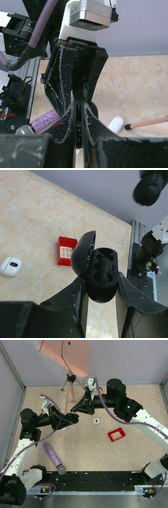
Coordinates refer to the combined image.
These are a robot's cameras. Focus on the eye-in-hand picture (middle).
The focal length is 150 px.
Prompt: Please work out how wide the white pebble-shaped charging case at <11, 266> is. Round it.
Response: The white pebble-shaped charging case at <11, 266> has a width of 5 cm.

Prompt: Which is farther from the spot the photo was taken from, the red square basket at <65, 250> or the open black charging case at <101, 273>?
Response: Of the pair the red square basket at <65, 250> and the open black charging case at <101, 273>, the one farther out is the red square basket.

